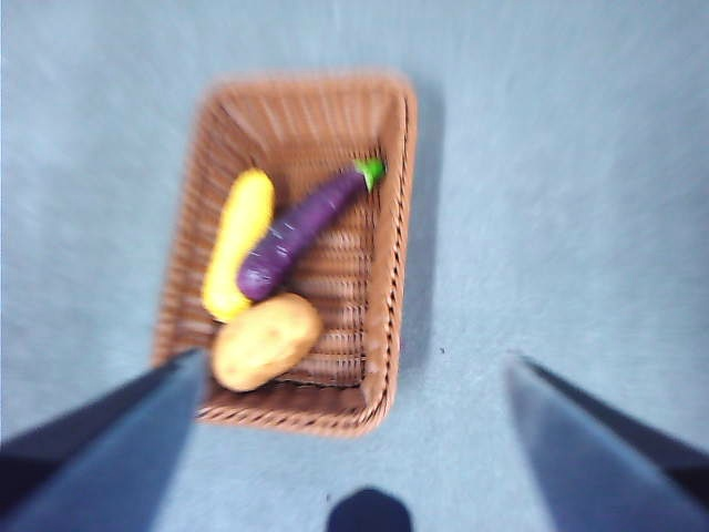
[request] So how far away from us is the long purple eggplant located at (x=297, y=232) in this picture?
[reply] 38.2cm
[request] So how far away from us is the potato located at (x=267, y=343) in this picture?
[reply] 36.6cm
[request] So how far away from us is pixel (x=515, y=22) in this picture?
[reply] 48.0cm
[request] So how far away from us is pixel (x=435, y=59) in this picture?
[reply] 48.3cm
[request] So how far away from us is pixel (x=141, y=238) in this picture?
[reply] 48.6cm
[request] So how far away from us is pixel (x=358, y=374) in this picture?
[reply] 41.1cm
